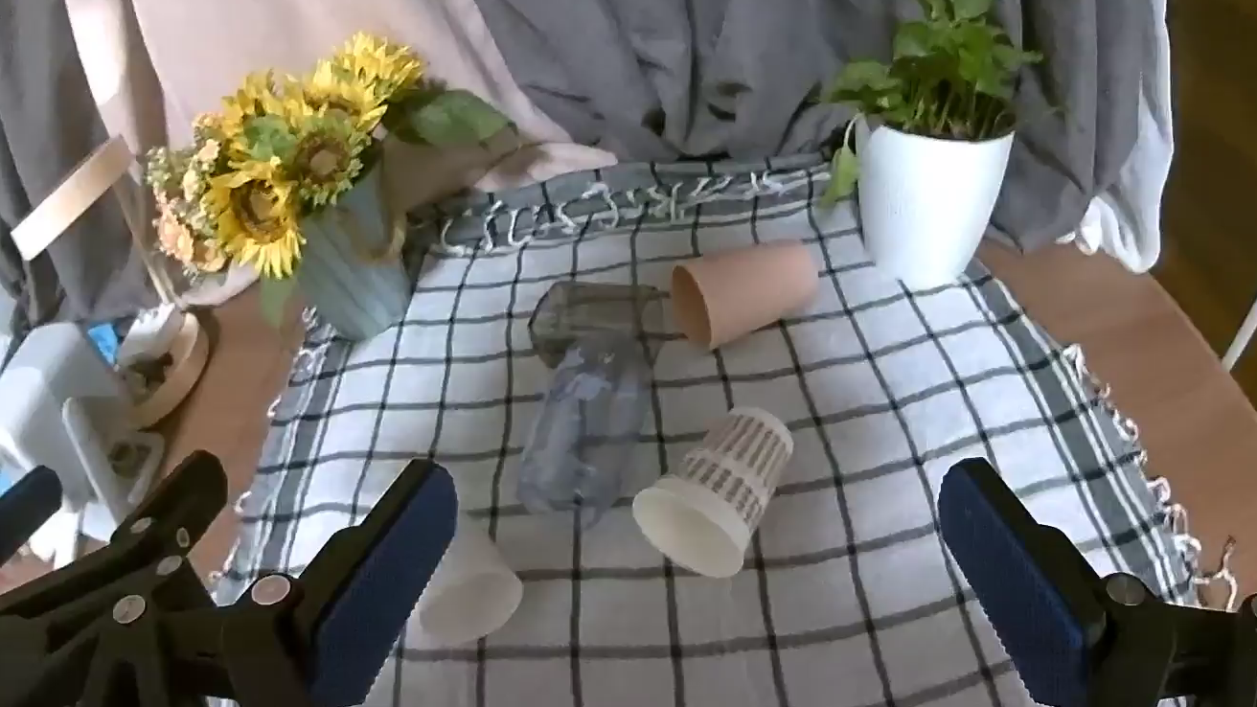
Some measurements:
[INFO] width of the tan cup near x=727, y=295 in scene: 6cm.
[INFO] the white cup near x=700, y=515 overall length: 11cm.
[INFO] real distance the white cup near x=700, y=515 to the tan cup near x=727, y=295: 19cm.
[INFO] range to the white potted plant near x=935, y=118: 46cm.
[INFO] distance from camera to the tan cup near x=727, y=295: 45cm.
